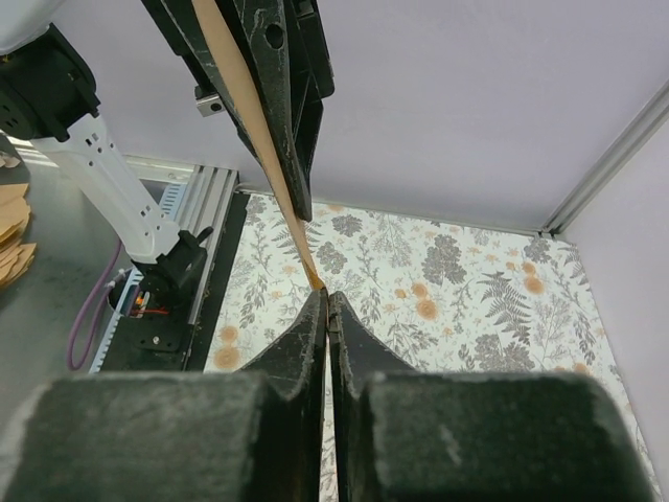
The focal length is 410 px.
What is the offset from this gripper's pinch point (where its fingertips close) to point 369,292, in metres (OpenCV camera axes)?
(0.069, 0.055, 0.594)

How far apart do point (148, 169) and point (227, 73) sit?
766mm

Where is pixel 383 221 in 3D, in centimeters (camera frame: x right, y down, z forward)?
(10.4, -6.5, 84.9)

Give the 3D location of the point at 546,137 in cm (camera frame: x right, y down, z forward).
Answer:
(39.9, -21.5, 76.0)

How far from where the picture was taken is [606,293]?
0.774 meters

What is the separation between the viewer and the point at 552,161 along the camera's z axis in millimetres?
803

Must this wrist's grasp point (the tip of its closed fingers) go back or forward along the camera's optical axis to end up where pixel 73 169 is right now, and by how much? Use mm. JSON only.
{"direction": "forward", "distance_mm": 293}

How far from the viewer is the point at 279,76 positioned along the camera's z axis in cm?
17.6

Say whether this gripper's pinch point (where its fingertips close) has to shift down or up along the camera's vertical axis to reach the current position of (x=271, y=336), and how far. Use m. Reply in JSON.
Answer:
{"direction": "down", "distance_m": 0.119}

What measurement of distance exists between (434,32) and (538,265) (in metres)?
0.499

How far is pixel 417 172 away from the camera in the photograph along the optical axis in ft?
2.769

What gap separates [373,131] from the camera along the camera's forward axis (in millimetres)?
771

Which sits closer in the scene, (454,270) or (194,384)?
(194,384)

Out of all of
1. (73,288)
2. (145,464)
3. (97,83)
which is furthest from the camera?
(97,83)

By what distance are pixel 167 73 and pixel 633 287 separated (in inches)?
35.23

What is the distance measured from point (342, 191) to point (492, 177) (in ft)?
1.038

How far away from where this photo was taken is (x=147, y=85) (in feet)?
2.368

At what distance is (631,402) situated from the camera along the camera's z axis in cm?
68.8

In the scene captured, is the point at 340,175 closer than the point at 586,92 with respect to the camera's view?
No

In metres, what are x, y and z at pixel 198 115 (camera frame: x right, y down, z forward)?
(-0.254, -0.259, 0.770)

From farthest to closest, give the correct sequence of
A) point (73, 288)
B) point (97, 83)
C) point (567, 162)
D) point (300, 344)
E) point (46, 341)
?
point (567, 162), point (97, 83), point (73, 288), point (46, 341), point (300, 344)

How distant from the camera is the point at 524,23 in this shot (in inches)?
23.80

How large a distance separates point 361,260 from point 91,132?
490 millimetres

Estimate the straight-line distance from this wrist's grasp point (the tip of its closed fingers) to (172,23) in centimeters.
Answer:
14.1

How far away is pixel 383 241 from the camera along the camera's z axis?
81.9 centimetres

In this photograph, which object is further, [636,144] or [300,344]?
[636,144]

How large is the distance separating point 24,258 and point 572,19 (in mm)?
934
